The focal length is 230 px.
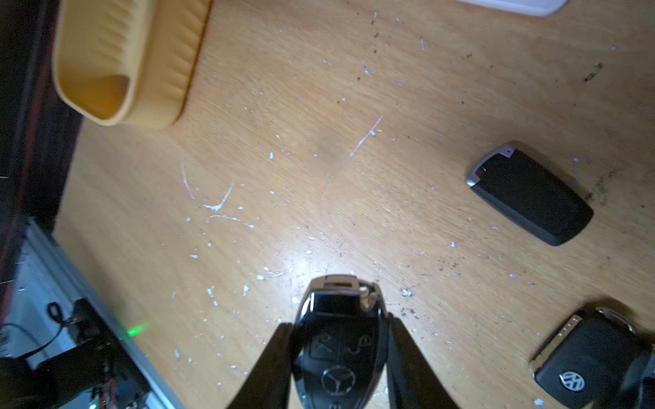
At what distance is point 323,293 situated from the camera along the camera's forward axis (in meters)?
0.080

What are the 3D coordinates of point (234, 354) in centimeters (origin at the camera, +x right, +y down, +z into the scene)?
(-12.0, 17.5, 28.1)

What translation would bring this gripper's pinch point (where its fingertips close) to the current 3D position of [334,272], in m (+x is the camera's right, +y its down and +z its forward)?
(0.003, 0.015, 0.137)

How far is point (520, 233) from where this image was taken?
0.177m

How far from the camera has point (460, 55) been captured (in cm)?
18.8

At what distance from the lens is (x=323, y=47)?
230mm

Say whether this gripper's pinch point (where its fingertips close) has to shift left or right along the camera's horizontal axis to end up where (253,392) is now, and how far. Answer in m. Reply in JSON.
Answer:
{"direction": "left", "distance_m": 0.020}

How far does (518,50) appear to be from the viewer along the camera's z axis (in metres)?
0.175

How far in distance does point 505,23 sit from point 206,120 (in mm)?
313

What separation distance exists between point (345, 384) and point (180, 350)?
346mm

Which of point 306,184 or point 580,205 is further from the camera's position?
point 306,184

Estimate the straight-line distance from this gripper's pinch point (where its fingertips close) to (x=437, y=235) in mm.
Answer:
139

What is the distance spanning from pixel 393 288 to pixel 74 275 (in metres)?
0.549

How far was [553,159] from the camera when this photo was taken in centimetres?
16.9

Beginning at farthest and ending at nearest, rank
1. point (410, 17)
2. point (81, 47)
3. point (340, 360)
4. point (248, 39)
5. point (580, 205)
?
1. point (81, 47)
2. point (248, 39)
3. point (410, 17)
4. point (580, 205)
5. point (340, 360)

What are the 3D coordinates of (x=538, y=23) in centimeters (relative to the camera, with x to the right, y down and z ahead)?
(15.4, -12.5, 17.0)

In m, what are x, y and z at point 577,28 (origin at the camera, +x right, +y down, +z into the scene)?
(0.175, -0.116, 0.162)

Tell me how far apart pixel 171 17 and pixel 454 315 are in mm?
386

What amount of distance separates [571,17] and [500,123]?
0.079m

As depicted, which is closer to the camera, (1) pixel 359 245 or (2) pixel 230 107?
(1) pixel 359 245

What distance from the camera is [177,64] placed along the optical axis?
26.4 centimetres

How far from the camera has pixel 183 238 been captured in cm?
30.7

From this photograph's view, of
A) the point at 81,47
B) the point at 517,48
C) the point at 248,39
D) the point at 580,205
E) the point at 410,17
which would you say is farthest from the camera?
the point at 81,47

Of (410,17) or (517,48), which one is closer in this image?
(517,48)

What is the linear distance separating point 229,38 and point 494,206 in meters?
0.319

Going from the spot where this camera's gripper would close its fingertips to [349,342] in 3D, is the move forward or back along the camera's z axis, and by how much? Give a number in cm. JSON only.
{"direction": "back", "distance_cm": 1.8}

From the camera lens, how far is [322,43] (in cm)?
23.0
